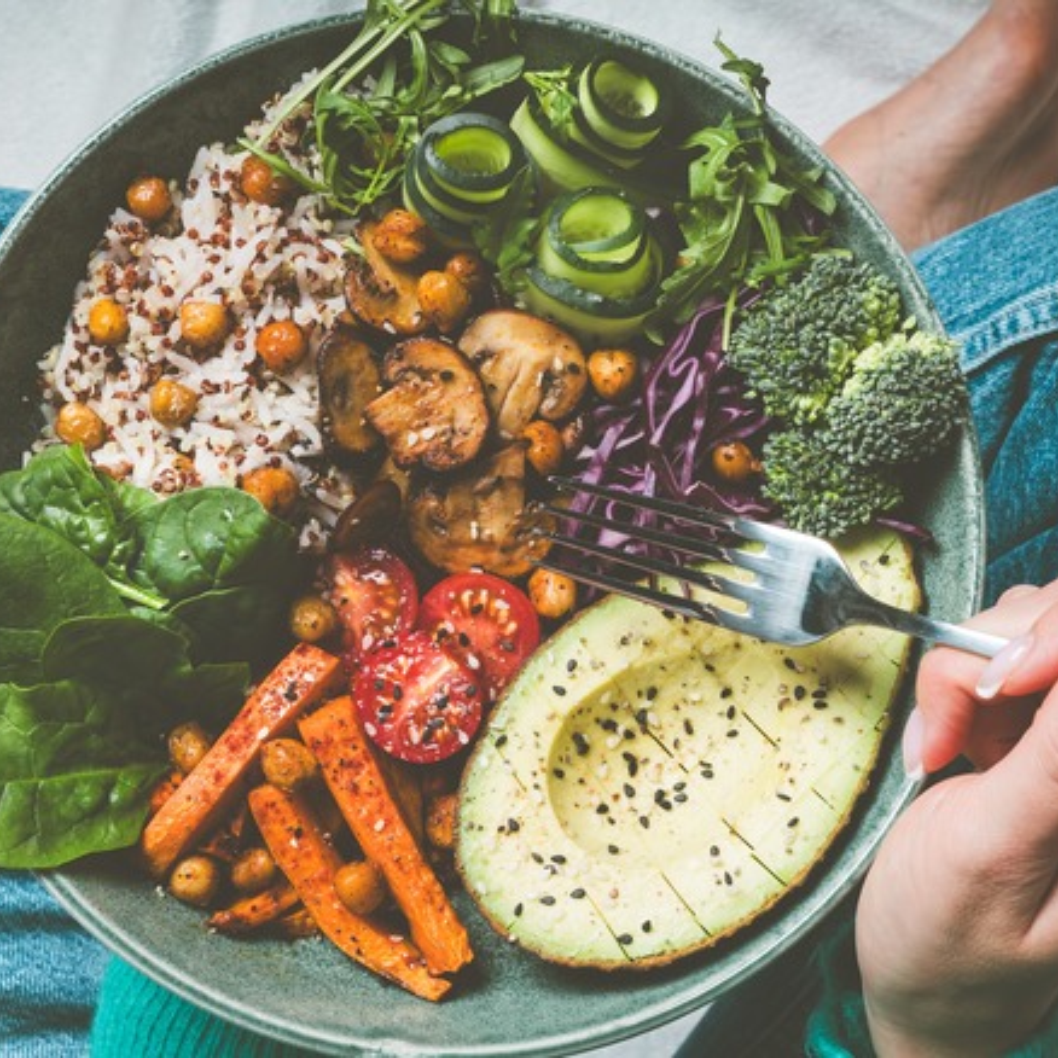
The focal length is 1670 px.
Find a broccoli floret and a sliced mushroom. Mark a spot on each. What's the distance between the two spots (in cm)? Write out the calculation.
Broccoli floret: pixel (812, 334), depth ~ 33.7 cm
Sliced mushroom: pixel (477, 518), depth ~ 36.4 cm
Difference across the image ~ 7.7 cm
Depth difference = 36.4 - 33.7 = 2.7 cm
Straight-line distance = sqrt(difference across the image**2 + depth difference**2) = sqrt(7.7**2 + 2.7**2) = 8.2 cm
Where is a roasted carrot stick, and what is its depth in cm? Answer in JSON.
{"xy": [385, 832], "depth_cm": 34.9}
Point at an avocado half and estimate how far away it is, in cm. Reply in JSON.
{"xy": [675, 771], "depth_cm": 35.0}
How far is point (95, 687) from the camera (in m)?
0.35
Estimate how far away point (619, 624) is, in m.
0.35
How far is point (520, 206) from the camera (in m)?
0.36
